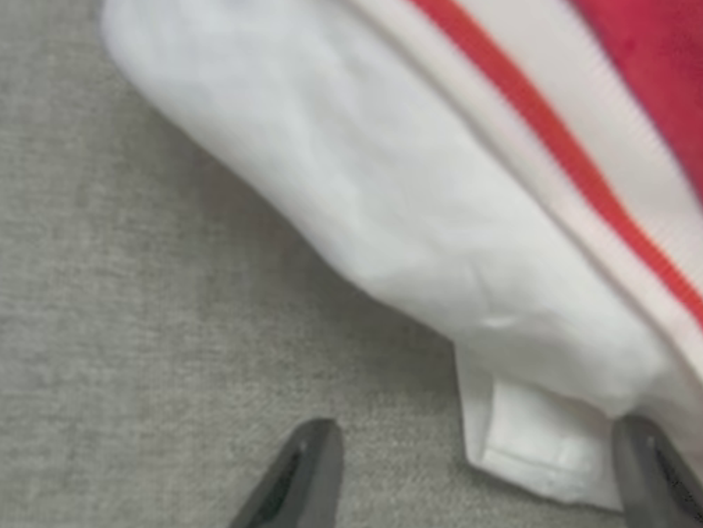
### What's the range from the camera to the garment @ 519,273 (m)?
0.082

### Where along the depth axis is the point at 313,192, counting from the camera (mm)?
89

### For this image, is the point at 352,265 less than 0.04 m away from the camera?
no

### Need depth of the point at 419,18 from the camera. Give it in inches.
3.2

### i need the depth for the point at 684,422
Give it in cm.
8.5

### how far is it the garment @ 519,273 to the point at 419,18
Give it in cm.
3.1

